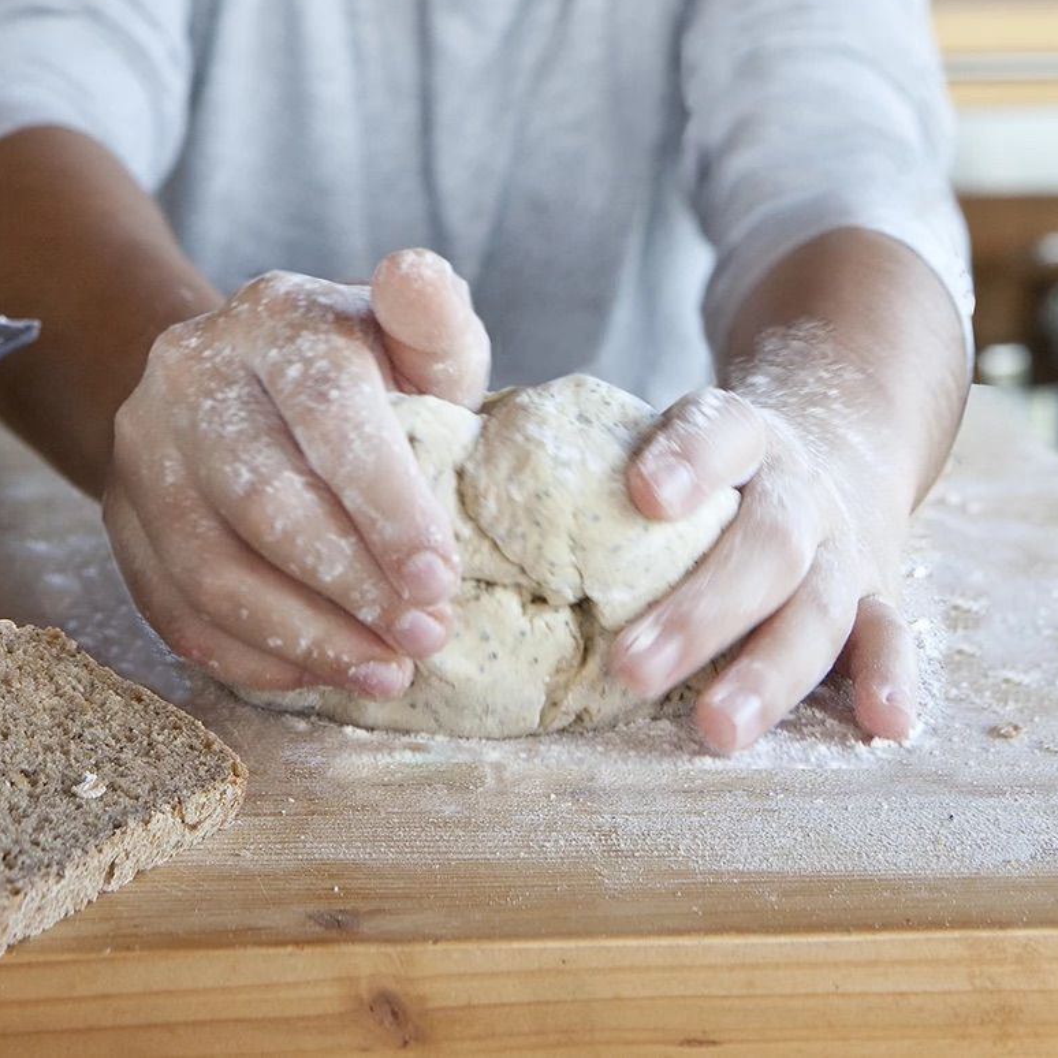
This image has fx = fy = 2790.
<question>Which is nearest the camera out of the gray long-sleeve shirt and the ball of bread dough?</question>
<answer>the ball of bread dough</answer>
